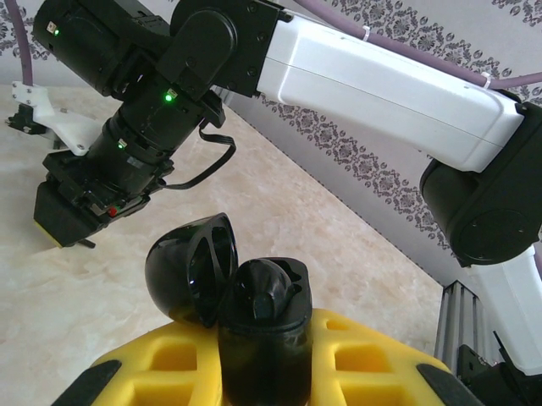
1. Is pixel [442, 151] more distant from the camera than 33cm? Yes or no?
No.
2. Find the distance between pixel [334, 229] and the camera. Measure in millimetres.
Roughly 631mm from the viewpoint.
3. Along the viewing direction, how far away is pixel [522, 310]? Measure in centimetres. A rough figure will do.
About 31cm from the camera.
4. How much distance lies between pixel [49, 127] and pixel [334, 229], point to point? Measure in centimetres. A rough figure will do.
That's roughly 48cm.
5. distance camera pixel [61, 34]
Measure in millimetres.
The camera is 226mm from pixel [61, 34].
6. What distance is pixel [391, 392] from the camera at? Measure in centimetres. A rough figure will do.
The camera is 6cm from pixel [391, 392].
